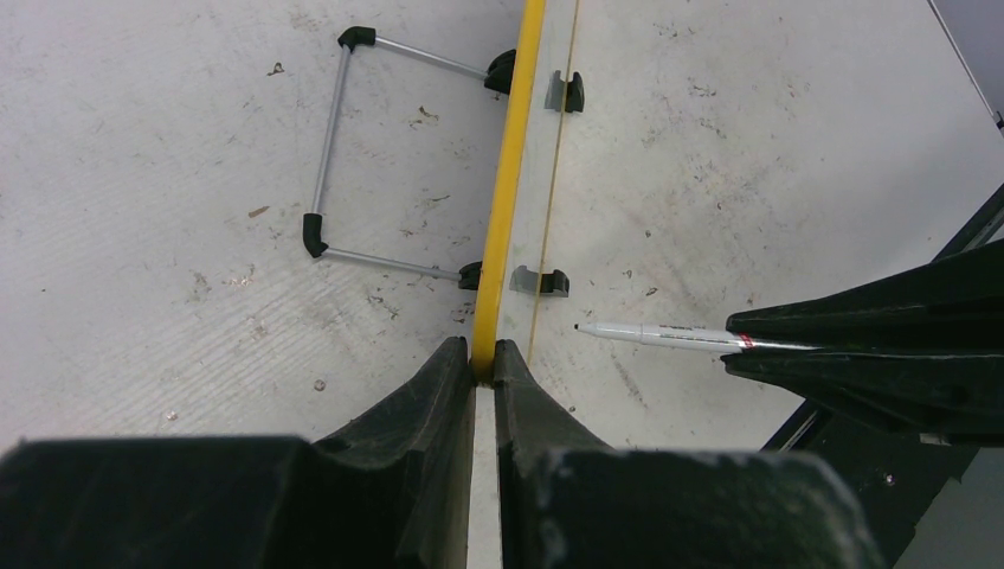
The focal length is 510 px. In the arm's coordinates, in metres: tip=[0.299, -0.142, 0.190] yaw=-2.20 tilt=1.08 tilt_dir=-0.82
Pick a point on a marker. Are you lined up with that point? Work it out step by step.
Marker: at (654, 334)
Spot straight below the gripper: (392, 362)
Gap right in the image ≈ 0.100 m
Gap up in the image ≈ 0.012 m
Image right, in the arm's axes = (cos(yaw), sin(yaw)) = (cos(-2.20), sin(-2.20)) = (-0.589, -0.808)
Image up, in the arm's axes = (-sin(yaw), cos(yaw)) = (0.808, -0.589)
Move = gap right × image right + gap up × image up = 0.100 × (-0.589, -0.808) + 0.012 × (0.808, -0.589) = (-0.049, -0.088) m
Goal = tip + move = (0.299, -0.142) + (-0.049, -0.088) = (0.250, -0.230) m
Distance to move = √((-0.049)² + (-0.088)²) = 0.101 m
Lined up (within 0.02 m)? 0.101 ≥ 0.02, so no
